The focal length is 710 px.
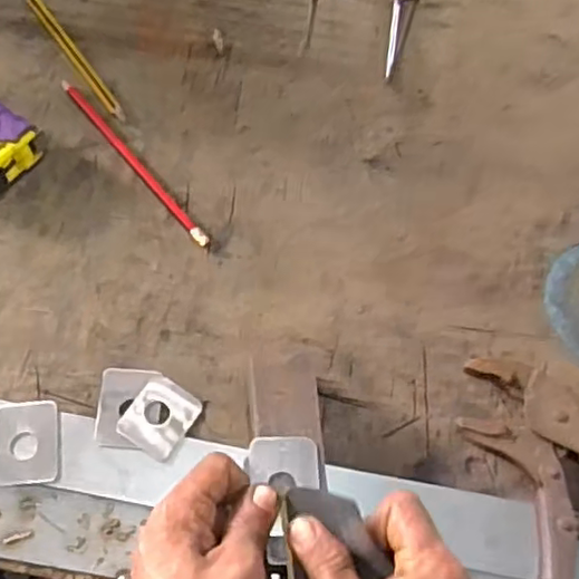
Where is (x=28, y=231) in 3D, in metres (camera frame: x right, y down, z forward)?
(-0.181, -0.038, 0.482)

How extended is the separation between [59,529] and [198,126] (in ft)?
0.969

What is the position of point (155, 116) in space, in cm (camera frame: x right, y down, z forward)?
(-10.0, -12.4, 52.8)

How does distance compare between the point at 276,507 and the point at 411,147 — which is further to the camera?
the point at 411,147

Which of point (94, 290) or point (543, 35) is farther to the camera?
point (543, 35)

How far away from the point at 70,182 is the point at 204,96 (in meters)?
0.119

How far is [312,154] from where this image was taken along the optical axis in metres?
0.527

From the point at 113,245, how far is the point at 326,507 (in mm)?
231

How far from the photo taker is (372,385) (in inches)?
18.16

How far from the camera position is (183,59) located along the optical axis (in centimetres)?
55.0

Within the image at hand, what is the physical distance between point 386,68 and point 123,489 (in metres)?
0.361

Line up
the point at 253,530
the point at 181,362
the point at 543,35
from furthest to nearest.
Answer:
the point at 543,35 → the point at 181,362 → the point at 253,530

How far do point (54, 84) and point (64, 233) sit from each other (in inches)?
4.85

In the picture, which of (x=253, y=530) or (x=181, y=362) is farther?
(x=181, y=362)

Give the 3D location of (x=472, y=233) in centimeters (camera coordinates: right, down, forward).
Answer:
(12.4, -3.6, 51.1)

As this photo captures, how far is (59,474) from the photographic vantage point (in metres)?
0.414

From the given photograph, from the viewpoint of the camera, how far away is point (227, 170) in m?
0.516

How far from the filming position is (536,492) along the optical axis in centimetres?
43.5

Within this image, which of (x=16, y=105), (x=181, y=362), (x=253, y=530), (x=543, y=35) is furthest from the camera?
(x=543, y=35)

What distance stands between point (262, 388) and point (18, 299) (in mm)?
179

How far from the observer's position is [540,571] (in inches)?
16.33

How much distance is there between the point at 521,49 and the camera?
575 mm

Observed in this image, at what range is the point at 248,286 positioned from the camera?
48.2cm
